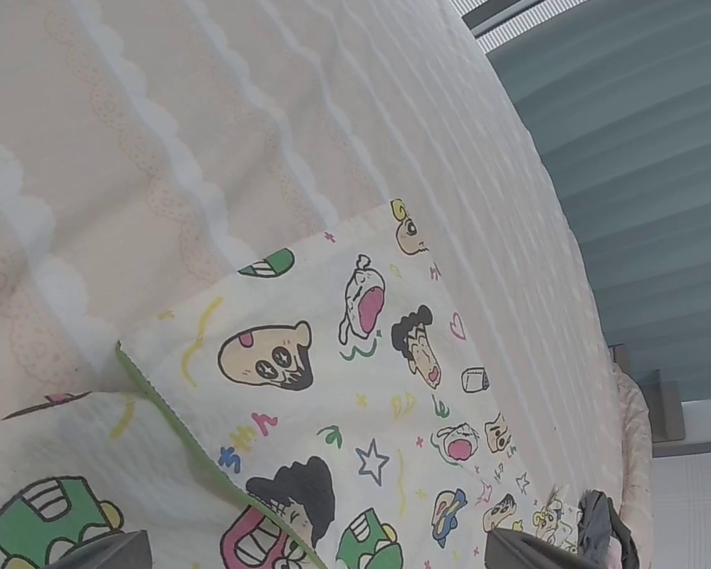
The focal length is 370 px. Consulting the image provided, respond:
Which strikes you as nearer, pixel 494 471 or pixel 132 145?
pixel 132 145

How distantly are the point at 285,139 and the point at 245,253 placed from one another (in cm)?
9.0

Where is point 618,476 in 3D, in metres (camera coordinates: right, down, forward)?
(0.781, 0.508, 0.855)

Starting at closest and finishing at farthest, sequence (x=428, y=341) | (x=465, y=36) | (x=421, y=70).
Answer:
(x=428, y=341), (x=421, y=70), (x=465, y=36)

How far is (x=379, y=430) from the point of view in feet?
0.663

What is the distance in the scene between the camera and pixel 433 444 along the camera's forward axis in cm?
23.7

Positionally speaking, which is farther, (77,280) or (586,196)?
(586,196)

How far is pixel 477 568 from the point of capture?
0.789 ft

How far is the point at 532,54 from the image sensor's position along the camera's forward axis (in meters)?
1.167

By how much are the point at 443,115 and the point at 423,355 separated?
1.130 feet

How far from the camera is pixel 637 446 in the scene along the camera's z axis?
3.123 ft

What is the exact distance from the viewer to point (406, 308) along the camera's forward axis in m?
0.255

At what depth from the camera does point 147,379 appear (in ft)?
0.385

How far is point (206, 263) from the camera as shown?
0.156 m

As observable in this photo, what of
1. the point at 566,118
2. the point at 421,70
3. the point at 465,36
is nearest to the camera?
the point at 421,70

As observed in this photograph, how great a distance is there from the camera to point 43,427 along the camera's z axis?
0.084m

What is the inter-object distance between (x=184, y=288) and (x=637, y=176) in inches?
60.33

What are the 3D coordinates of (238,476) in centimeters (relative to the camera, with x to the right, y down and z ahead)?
(-4.7, 7.6, 13.0)

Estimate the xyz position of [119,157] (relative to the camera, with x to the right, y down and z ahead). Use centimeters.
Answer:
(-9.9, -5.9, 14.1)

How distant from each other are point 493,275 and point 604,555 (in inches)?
20.66

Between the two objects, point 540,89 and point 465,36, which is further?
point 540,89

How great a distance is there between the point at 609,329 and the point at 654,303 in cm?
22.8

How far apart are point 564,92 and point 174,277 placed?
4.828 ft
